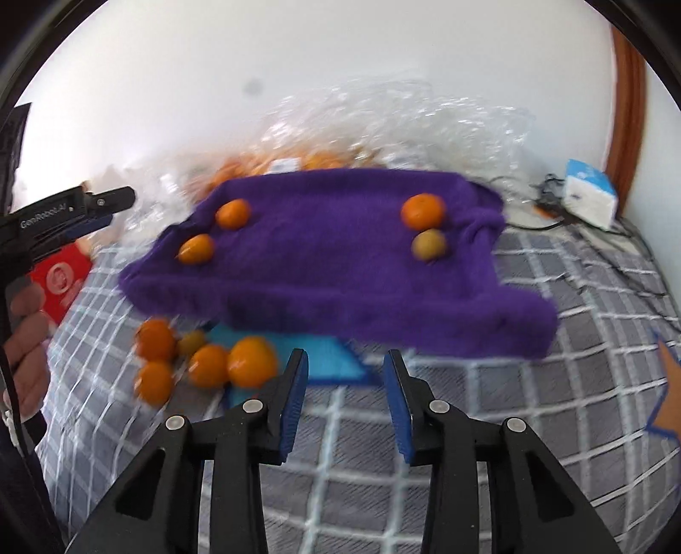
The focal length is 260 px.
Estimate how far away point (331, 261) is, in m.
0.23
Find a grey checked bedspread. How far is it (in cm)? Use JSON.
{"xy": [511, 384], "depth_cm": 14.0}
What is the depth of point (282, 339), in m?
0.19
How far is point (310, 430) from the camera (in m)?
0.14
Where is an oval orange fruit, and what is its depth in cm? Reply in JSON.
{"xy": [196, 249], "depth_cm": 24.2}
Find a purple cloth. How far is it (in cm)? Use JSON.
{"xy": [341, 281], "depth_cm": 21.5}
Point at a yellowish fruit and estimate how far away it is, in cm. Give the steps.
Pixel: (429, 244)
Endpoints: (422, 232), (435, 259)
Size in pixels = sqrt((435 - 422)^2 + (259 - 232)^2) = 30 px
Physical size ≈ 2.5 cm
Depth = focal length * physical size / size in pixels = 260 * 2.5 / 30 = 21.7 cm
